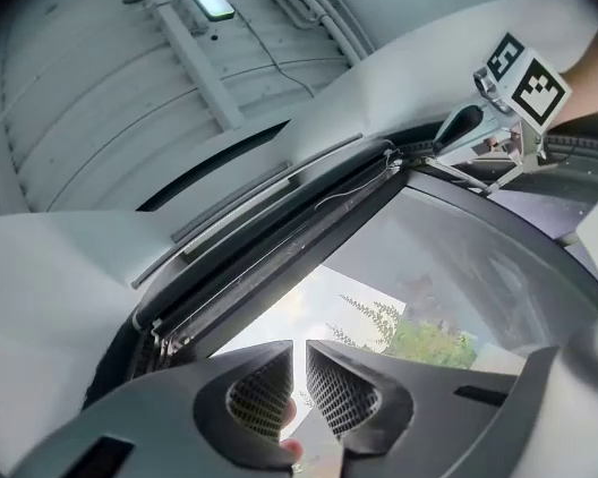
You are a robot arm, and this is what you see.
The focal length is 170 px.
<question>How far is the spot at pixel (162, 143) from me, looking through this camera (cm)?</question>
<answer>87.7</answer>
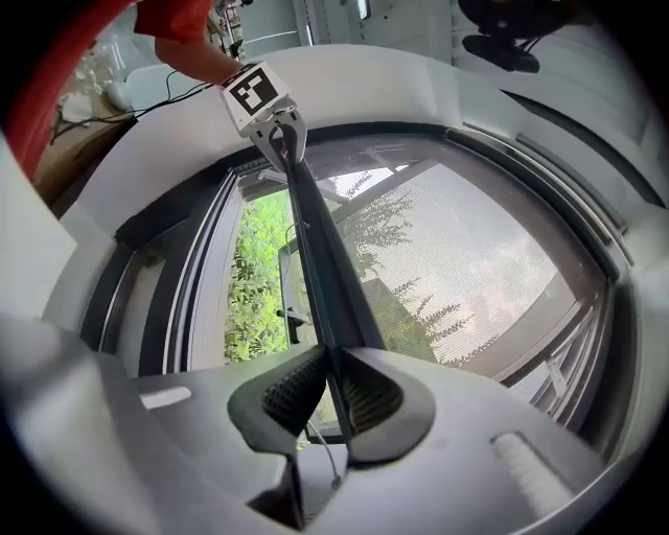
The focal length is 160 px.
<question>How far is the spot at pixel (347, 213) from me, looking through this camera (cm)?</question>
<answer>56.2</answer>
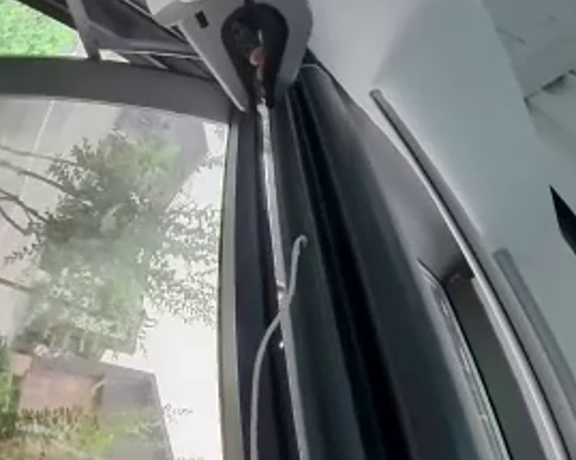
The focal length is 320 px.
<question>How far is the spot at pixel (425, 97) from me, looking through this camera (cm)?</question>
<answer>50.2</answer>
